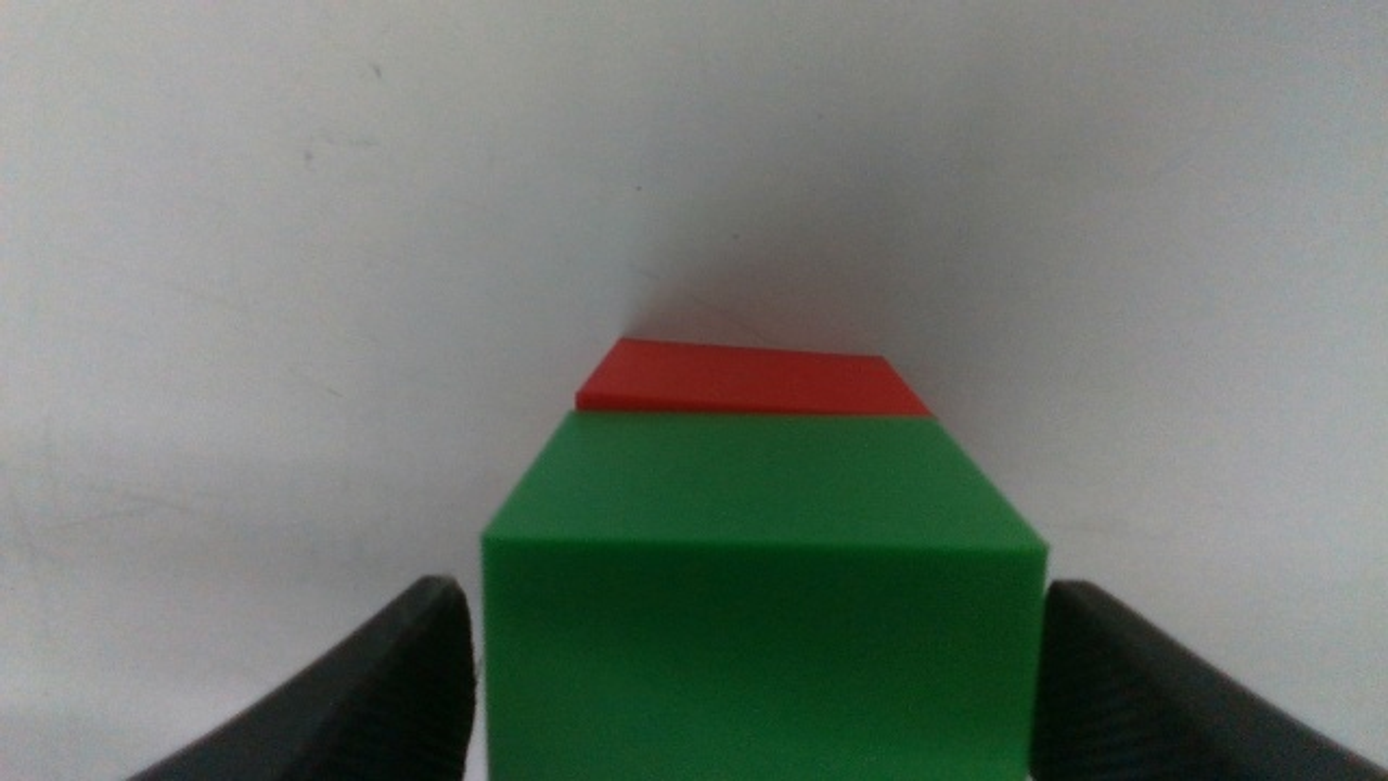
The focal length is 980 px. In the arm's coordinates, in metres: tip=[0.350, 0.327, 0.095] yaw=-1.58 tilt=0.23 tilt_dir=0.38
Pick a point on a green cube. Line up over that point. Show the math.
Green cube: at (757, 586)
Where the gripper would land: (749, 650)
Gap right in the picture ≈ 0.001 m
Gap up in the picture ≈ 0.013 m
Picture right, in the arm's axes = (cos(yaw), sin(yaw)) = (cos(-1.58), sin(-1.58)) = (-0.009, -1.000)
Picture up, in the arm's axes = (-sin(yaw), cos(yaw)) = (1.000, -0.009)
Move = gap right × picture right + gap up × picture up = 0.001 × (-0.009, -1.000) + 0.013 × (1.000, -0.009) = (0.013, -0.001) m
Goal = tip + move = (0.350, 0.327) + (0.013, -0.001) = (0.363, 0.326) m
Length of the move = √(0.013² + (-0.001)²) = 0.013 m
Already lined up (within 0.02 m)? 0.013 < 0.02, so yes
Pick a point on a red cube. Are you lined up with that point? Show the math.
Red cube: at (749, 378)
Where the gripper would land: (749, 650)
Gap right in the picture ≈ -0.002 m
Gap up in the picture ≈ 0.026 m
Picture right, in the arm's axes = (cos(yaw), sin(yaw)) = (cos(-1.58), sin(-1.58)) = (-0.009, -1.000)
Picture up, in the arm's axes = (-sin(yaw), cos(yaw)) = (1.000, -0.009)
Move = gap right × picture right + gap up × picture up = -0.002 × (-0.009, -1.000) + 0.026 × (1.000, -0.009) = (0.026, 0.002) m
Goal = tip + move = (0.350, 0.327) + (0.026, 0.002) = (0.376, 0.329) m
Length of the move = √(0.026² + 0.002²) = 0.026 m
Lined up (within 0.02 m)? 0.026 ≥ 0.02, so no
